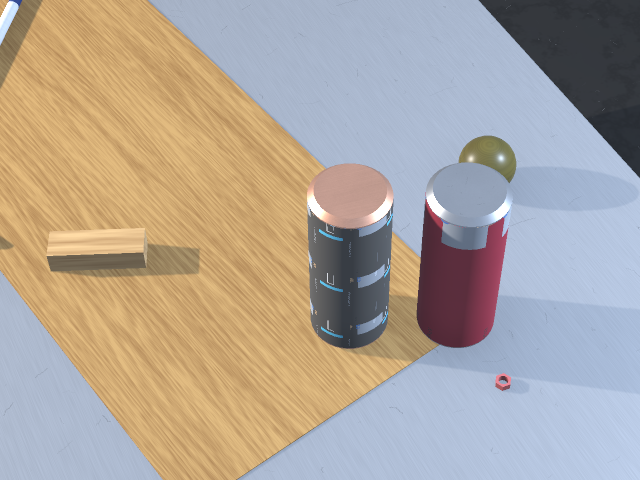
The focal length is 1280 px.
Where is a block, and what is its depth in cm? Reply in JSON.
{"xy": [97, 249], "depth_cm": 90.3}
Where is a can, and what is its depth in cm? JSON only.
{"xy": [462, 253], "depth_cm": 78.4}
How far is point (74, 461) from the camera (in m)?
0.815
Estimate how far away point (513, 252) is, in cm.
92.0
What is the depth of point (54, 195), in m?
0.960
